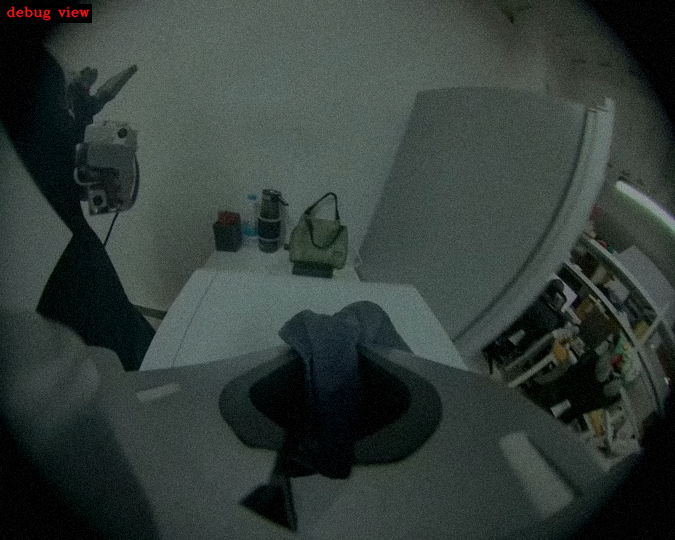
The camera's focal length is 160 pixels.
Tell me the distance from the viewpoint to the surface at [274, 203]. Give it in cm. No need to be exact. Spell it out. Fifty-three centimetres
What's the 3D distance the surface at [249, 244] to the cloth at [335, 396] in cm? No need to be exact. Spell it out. Sixty-seven centimetres
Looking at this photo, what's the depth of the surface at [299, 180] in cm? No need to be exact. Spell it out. Fifty-five centimetres
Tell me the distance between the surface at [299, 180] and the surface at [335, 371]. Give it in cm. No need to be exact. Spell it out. Sixty-three centimetres
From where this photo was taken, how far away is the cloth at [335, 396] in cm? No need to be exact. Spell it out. Eight centimetres
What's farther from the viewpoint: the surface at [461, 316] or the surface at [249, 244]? The surface at [249, 244]
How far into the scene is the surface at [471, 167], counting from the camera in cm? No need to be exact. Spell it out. Twenty-eight centimetres
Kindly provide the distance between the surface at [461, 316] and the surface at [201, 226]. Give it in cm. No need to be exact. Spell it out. Ninety-eight centimetres
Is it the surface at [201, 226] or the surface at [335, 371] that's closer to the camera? The surface at [335, 371]
